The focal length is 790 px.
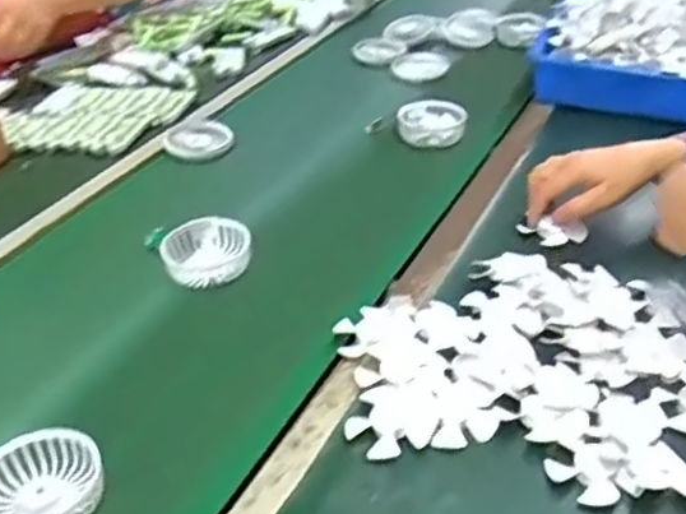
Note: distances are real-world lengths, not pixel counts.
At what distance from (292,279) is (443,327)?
0.671 ft

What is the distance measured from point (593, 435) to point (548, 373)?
0.237 feet

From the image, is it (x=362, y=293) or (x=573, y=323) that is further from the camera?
(x=362, y=293)

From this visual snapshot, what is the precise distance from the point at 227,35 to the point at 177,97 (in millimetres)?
268

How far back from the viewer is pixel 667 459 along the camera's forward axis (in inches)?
22.23

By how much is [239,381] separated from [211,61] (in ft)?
2.071

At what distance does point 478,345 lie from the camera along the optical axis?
26.63 inches

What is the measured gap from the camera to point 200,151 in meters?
1.063

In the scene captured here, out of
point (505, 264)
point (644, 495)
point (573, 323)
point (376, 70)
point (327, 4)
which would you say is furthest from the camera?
point (327, 4)

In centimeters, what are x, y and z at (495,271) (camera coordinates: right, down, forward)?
(14.7, 1.4, 75.8)

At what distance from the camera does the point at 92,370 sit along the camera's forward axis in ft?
2.630

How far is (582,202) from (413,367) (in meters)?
0.304

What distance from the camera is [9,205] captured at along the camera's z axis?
0.939 meters

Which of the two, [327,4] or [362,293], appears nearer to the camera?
[362,293]

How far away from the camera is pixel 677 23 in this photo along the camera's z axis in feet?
3.644

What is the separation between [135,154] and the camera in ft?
3.395

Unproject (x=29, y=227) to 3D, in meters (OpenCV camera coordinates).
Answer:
(-0.349, -0.032, 0.912)

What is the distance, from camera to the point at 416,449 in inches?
23.48

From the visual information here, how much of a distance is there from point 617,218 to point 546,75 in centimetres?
34.1

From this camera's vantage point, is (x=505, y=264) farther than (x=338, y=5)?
No

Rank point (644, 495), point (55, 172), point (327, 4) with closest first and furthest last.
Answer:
point (644, 495) < point (55, 172) < point (327, 4)

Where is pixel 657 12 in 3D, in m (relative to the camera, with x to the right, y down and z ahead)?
(0.454, -0.353, 1.126)

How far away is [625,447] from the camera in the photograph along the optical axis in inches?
22.84
